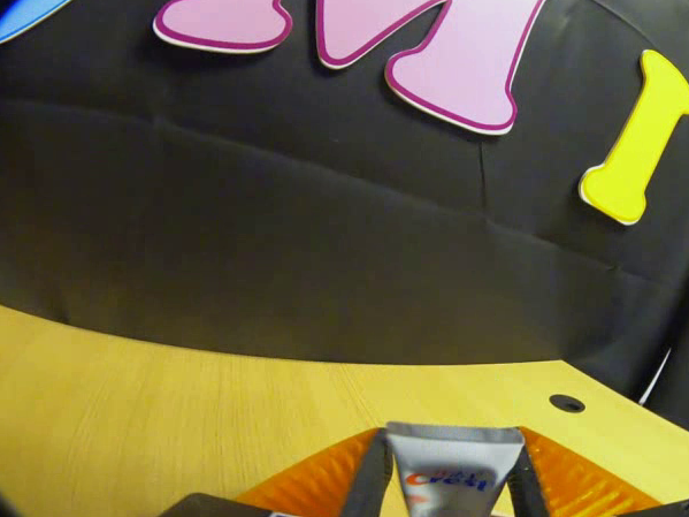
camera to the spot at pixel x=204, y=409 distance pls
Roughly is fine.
Its depth is about 292 millimeters.
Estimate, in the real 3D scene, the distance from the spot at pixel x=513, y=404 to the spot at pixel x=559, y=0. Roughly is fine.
Around 553 millimeters.
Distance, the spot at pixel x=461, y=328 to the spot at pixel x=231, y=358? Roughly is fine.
I get 270 millimeters.
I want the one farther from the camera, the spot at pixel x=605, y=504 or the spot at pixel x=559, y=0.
Farther: the spot at pixel x=559, y=0
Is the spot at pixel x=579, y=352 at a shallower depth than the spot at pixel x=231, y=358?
No.
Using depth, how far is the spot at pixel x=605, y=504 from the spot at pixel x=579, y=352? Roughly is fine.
Roughly 547 millimeters in a straight line.
